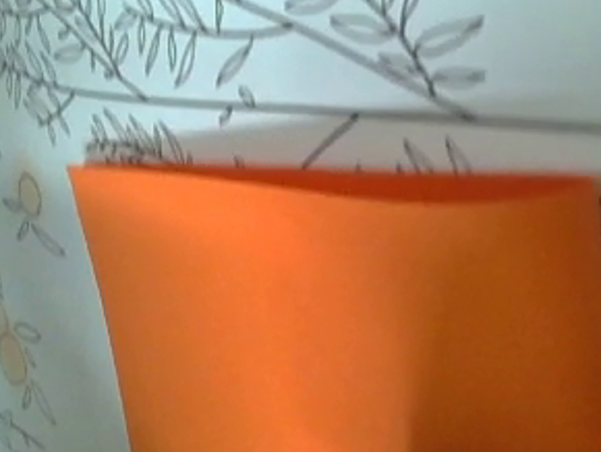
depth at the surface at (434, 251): 80 mm.
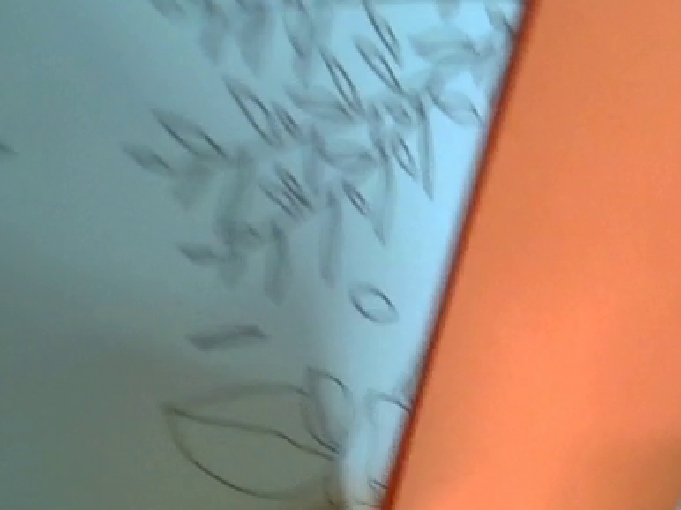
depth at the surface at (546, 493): 119 mm.
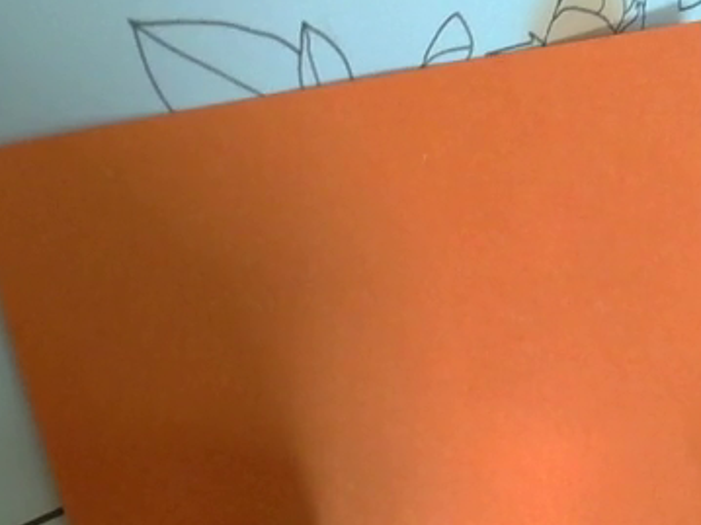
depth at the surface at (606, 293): 107 mm.
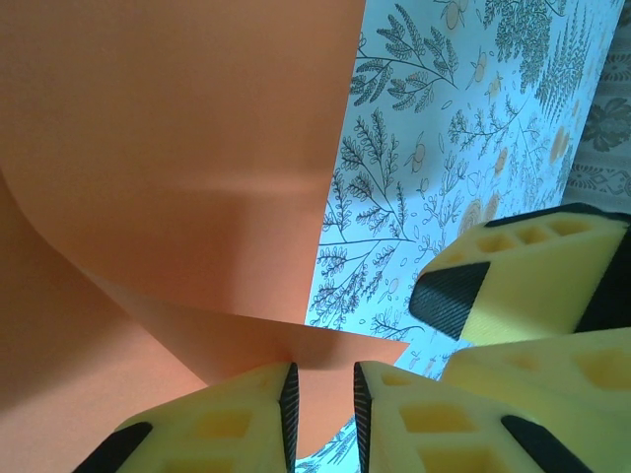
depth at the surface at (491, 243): 126 mm.
